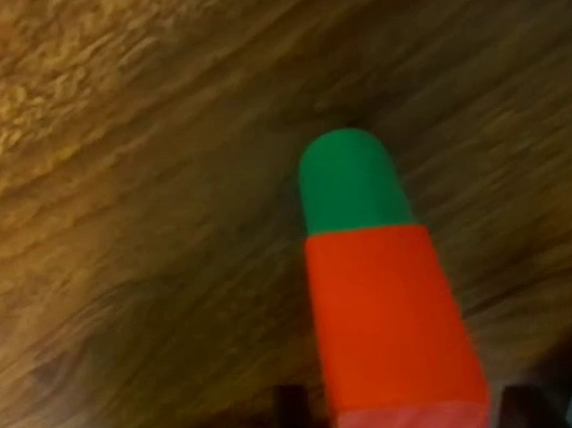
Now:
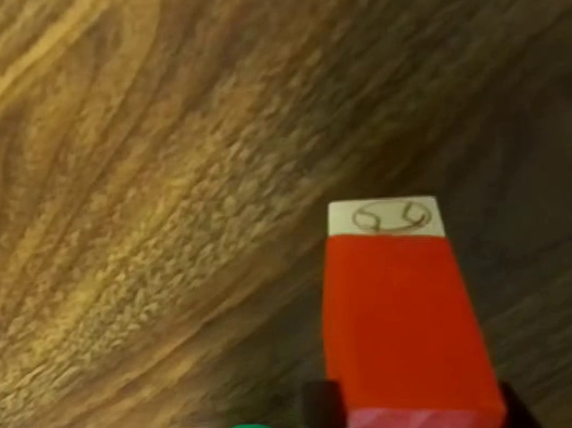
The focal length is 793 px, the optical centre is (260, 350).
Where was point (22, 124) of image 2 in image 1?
out of view
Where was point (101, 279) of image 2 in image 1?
out of view
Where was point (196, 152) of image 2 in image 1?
out of view
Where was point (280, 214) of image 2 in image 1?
out of view
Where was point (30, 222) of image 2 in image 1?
out of view
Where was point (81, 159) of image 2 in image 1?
out of view
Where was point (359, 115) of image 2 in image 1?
out of view
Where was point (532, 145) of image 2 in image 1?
out of view
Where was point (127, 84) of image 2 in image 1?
out of view
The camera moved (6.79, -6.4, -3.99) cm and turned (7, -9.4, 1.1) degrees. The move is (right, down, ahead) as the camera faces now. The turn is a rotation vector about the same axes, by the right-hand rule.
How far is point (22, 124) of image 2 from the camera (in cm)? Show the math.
Match in image 1: out of view, so can't triangulate
Estimated depth ≈ 22.2 cm
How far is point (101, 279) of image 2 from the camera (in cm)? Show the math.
Match in image 1: out of view, so can't triangulate
Estimated depth ≈ 24.8 cm
